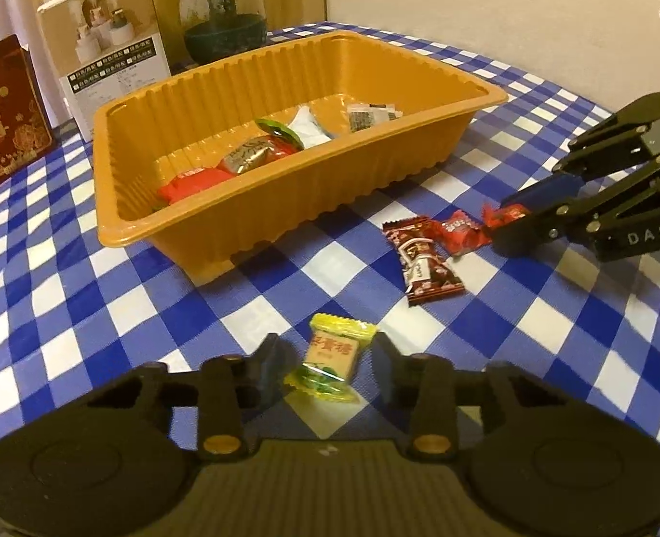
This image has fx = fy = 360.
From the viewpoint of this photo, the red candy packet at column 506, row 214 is 0.19 m away.
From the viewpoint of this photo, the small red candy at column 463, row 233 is 0.19 m away.
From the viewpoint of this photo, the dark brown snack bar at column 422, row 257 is 0.19 m away.
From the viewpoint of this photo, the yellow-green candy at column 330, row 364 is 0.15 m away.
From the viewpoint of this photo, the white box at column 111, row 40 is 0.29 m away.
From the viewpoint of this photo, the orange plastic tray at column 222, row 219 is 0.17 m away.
